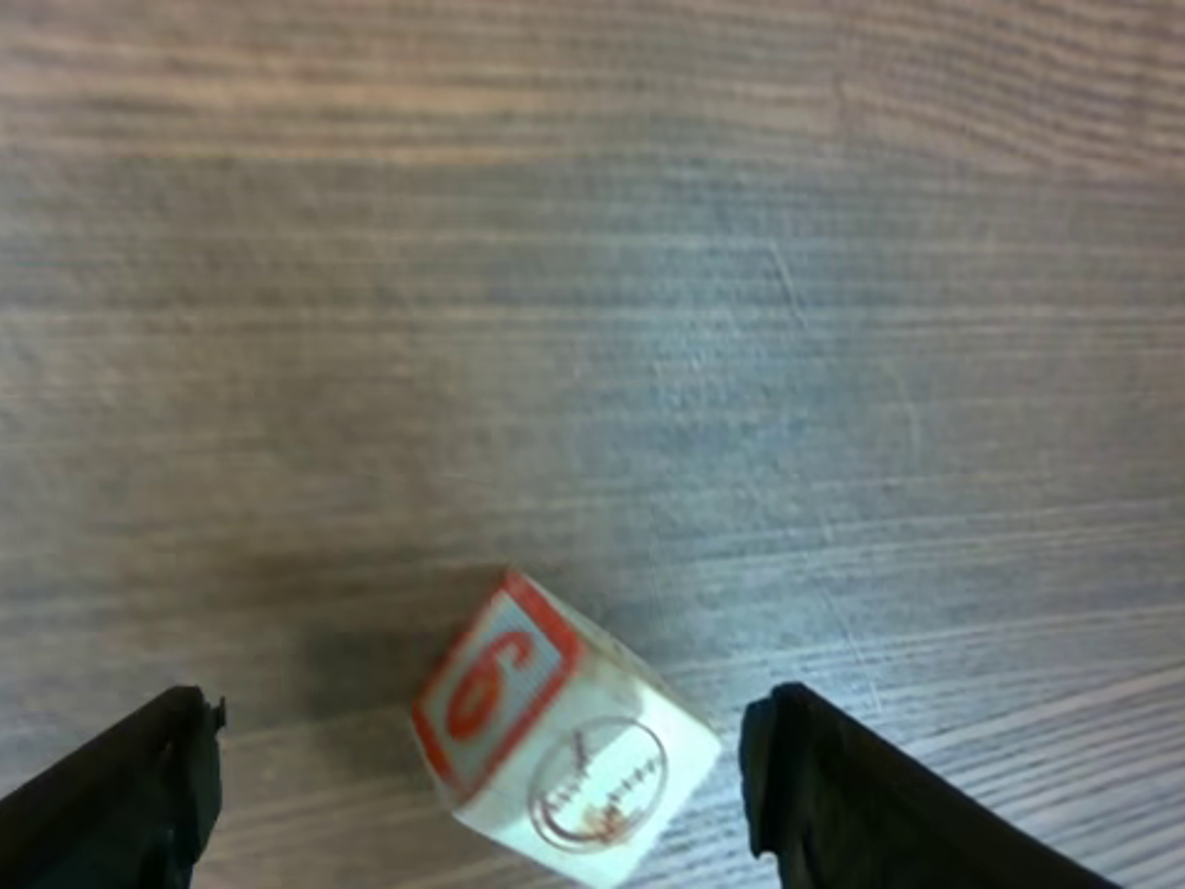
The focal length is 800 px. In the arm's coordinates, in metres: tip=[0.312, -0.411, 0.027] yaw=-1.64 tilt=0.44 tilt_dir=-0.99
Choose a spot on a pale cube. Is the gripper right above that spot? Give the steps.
Pale cube: at (566, 734)
Spot straight below the gripper: (413, 623)
Error right in the image: about 0.013 m
Error up in the image: about -0.005 m
Image right, in the arm's axes = (cos(yaw), sin(yaw)) = (cos(-1.64), sin(-1.64)) = (-0.069, -0.998)
Image up, in the arm's axes = (-sin(yaw), cos(yaw)) = (0.998, -0.069)
Move = error right * image right + error up * image up = 0.013 * (-0.069, -0.998) + (-0.005) * (0.998, -0.069) = (-0.006, -0.013) m
Goal = tip + move = (0.312, -0.411) + (-0.006, -0.013) = (0.306, -0.424) m
Distance to move = sqrt((-0.006)^2 + (-0.013)^2) = 0.014 m
Lined up (within 0.02 m)? 0.014 < 0.02, so yes
